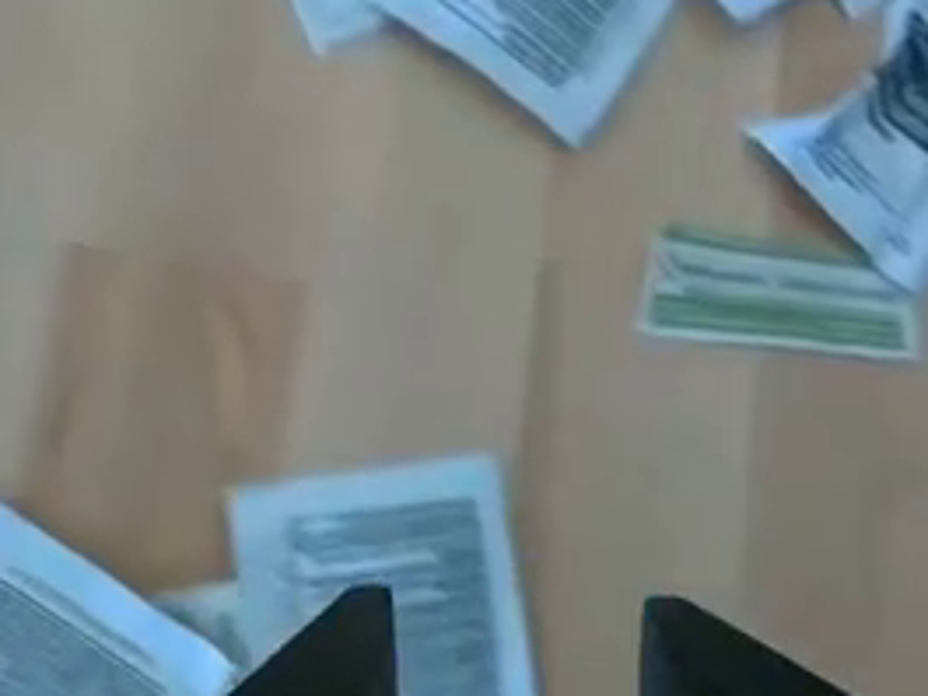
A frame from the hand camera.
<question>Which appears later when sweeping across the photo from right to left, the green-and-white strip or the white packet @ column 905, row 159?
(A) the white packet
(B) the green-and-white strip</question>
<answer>B</answer>
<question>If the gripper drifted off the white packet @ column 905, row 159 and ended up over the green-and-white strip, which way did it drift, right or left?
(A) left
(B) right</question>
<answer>A</answer>
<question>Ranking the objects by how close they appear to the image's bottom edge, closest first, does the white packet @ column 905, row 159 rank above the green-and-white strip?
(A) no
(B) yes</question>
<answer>A</answer>
